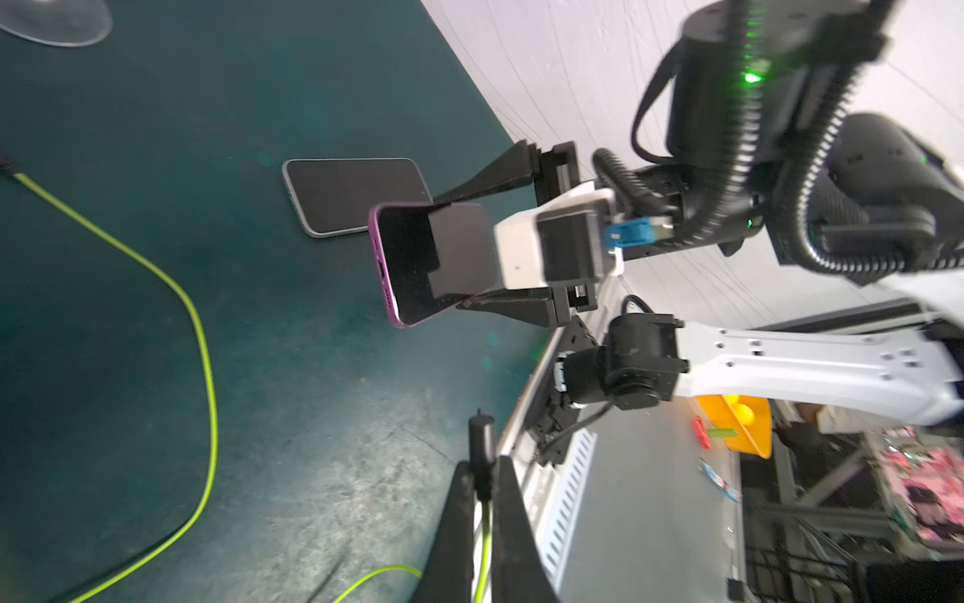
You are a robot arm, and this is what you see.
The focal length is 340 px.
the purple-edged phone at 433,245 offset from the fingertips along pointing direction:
7 inches.
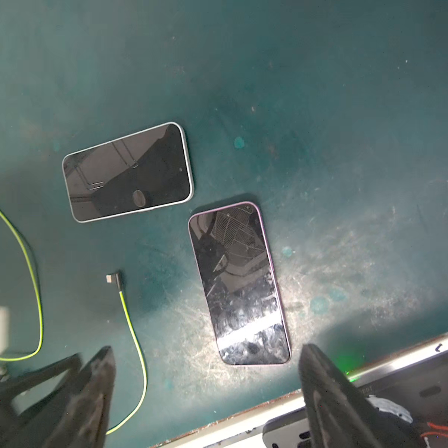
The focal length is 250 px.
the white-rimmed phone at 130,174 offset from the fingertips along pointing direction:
8 inches.
